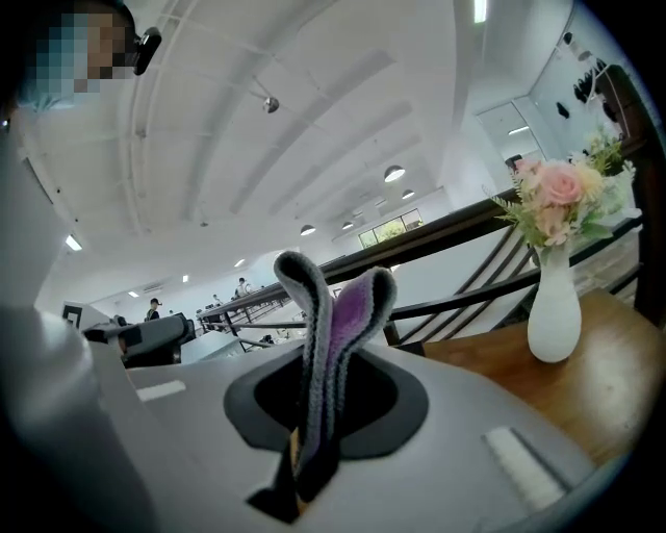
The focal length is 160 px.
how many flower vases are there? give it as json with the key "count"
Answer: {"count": 1}
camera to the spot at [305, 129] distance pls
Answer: The photo places the spot at [305, 129] at a depth of 2.95 m.
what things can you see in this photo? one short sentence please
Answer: there's a folded grey and purple cloth, a white vase of flowers, a wooden surface, dark railings, hanging lamps and a few people.
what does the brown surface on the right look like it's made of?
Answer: it looks like it's made of wood.
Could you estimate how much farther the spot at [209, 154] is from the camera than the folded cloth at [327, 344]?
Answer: In this image, the spot at [209, 154] is behind the folded cloth at [327, 344] by roughly 2.36 m.
